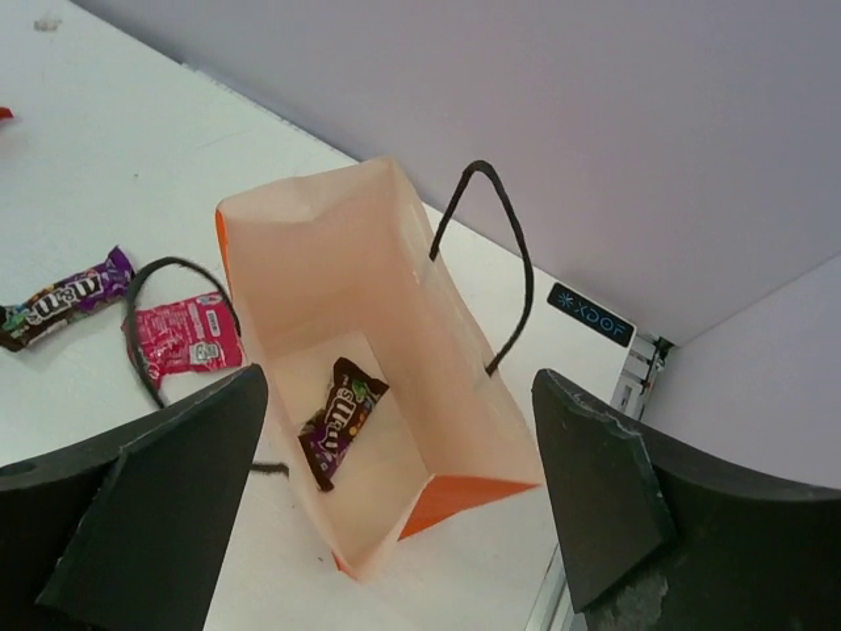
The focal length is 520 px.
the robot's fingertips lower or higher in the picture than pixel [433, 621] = higher
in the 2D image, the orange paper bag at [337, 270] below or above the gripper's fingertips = above
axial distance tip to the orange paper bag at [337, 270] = 20.0 cm
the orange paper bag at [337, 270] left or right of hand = left
